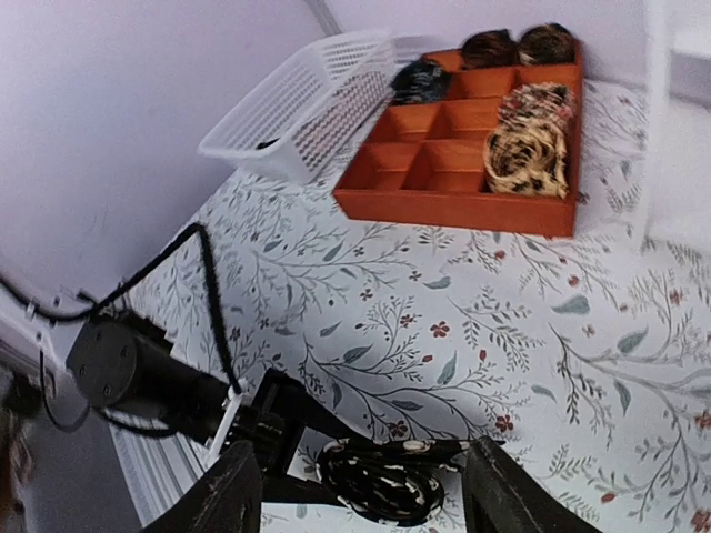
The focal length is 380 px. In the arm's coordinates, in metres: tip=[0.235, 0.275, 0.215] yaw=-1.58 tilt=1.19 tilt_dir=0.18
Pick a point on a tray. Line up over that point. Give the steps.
Tray: at (416, 172)
Going straight down, the gripper lands at: (482, 494)
Gap right in the image ~ 0.000 m
Gap up in the image ~ 0.325 m
Image right, in the arm's axes = (cos(yaw), sin(yaw)) = (cos(-1.58), sin(-1.58)) = (-0.009, -1.000)
Image up, in the arm's axes = (-sin(yaw), cos(yaw)) = (1.000, -0.009)
Move = gap right * image right + gap up * image up = 0.000 * (-0.009, -1.000) + 0.325 * (1.000, -0.009) = (0.325, -0.003) m
Target = tip + move = (0.235, 0.275) + (0.325, -0.003) = (0.560, 0.272) m
Length of the move = sqrt(0.325**2 + (-0.003)**2) = 0.325 m
Lined up before moving (within 0.02 m)? 0.325 >= 0.02, so no
